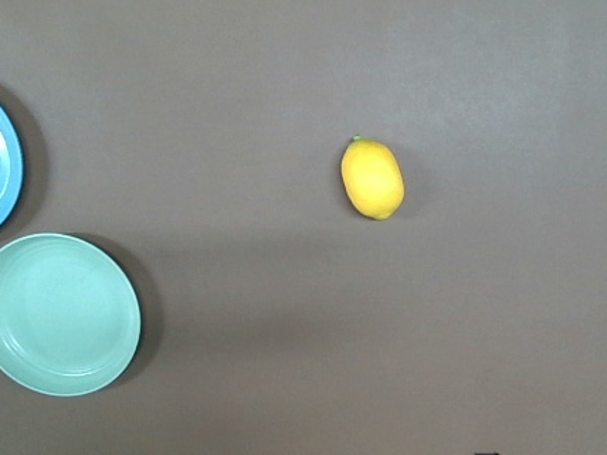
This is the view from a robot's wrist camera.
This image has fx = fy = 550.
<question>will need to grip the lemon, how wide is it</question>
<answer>62 mm</answer>
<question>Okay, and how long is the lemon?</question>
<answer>88 mm</answer>
